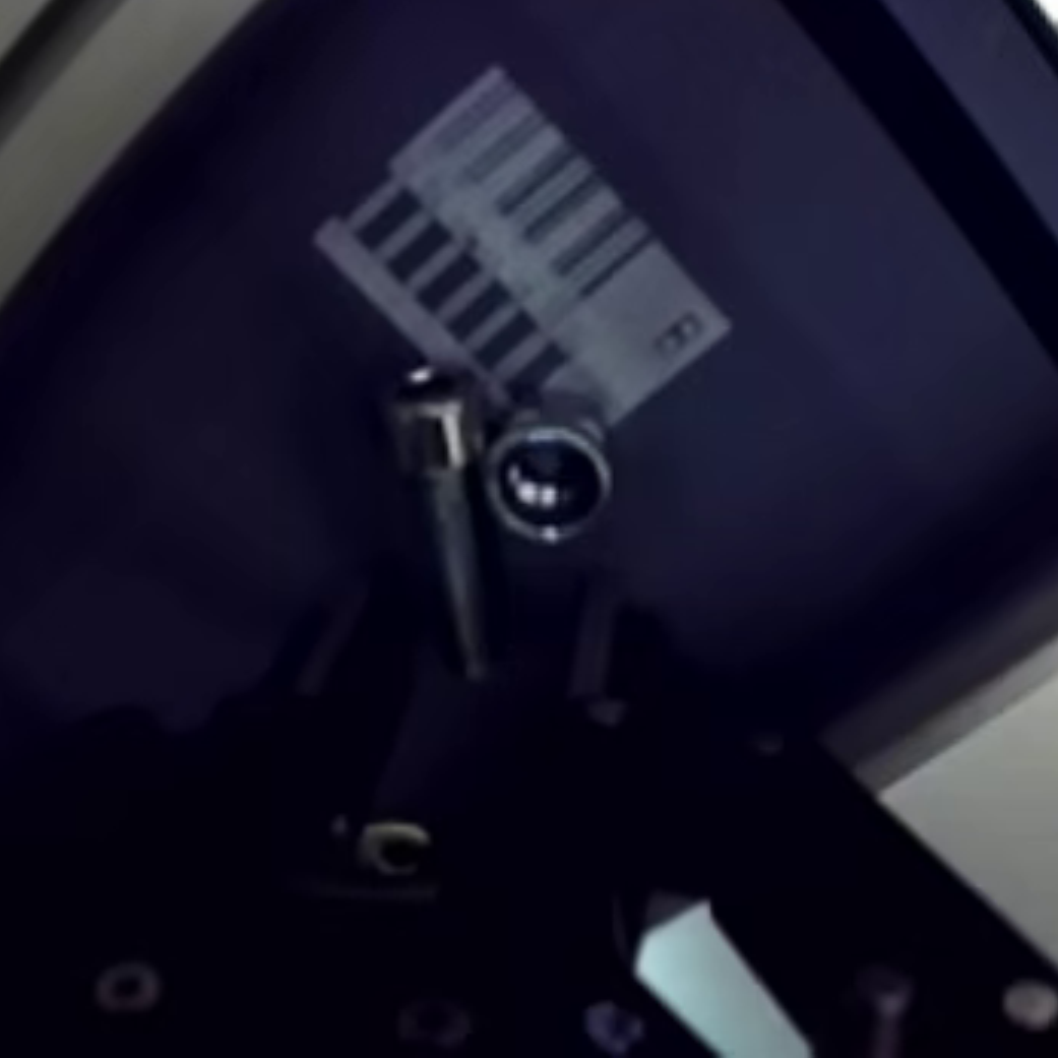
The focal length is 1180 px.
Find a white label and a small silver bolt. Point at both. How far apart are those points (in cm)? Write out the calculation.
White label: at (501, 254), depth ≈ 15.8 cm
Small silver bolt: at (1035, 1004), depth ≈ 9.0 cm
Difference across the image ≈ 9.5 cm
Depth difference = 15.8 - 9.0 = 6.8 cm
Distance = √(difference across the image² + depth difference²) = √(9.5² + 6.8²) = 11.7 cm
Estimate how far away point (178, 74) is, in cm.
14.7
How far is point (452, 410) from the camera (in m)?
0.16
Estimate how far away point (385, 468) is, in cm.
17.2
